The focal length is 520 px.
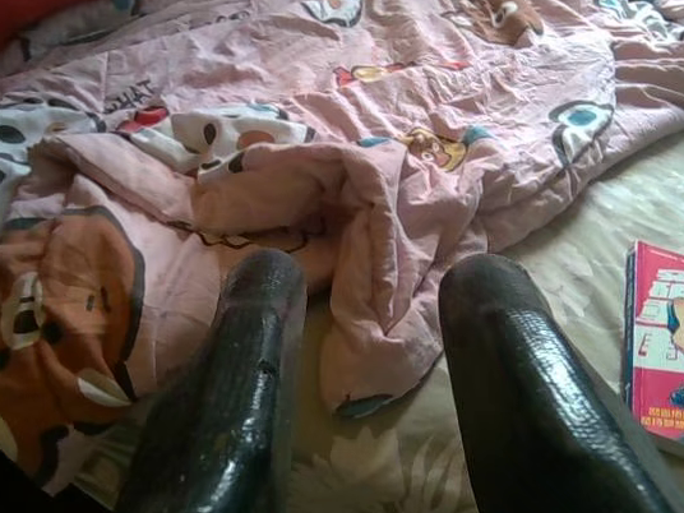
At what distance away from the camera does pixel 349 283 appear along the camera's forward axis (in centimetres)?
34.6

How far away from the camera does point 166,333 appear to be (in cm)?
33.2

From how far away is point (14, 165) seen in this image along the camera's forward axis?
430 mm

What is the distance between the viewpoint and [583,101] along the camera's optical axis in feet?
1.793

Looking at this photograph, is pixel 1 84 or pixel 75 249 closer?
pixel 75 249

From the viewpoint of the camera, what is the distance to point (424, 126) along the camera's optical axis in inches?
20.65

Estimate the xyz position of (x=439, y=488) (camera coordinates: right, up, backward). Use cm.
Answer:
(6.3, -15.1, -33.4)

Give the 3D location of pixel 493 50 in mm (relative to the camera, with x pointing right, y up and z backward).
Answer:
(223, 305, -763)

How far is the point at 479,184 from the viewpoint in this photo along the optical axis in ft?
1.325

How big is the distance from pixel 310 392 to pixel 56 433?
16.3cm

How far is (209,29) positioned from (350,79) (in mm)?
189

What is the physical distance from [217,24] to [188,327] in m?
0.475

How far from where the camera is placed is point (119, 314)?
331 mm

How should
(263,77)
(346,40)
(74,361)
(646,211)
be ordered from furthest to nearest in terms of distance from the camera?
(346,40), (263,77), (646,211), (74,361)

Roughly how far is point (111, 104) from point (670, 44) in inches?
27.39

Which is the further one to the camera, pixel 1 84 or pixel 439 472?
pixel 1 84

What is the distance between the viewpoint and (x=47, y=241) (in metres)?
0.362

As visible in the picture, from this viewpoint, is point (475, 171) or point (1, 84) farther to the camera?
point (1, 84)

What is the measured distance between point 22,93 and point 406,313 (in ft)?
1.480

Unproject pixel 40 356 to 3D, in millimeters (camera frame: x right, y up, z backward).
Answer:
(-189, -63, -318)

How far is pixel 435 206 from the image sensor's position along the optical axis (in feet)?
1.259

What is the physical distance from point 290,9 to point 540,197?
0.456m

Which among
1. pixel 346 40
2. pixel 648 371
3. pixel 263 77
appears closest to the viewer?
pixel 648 371
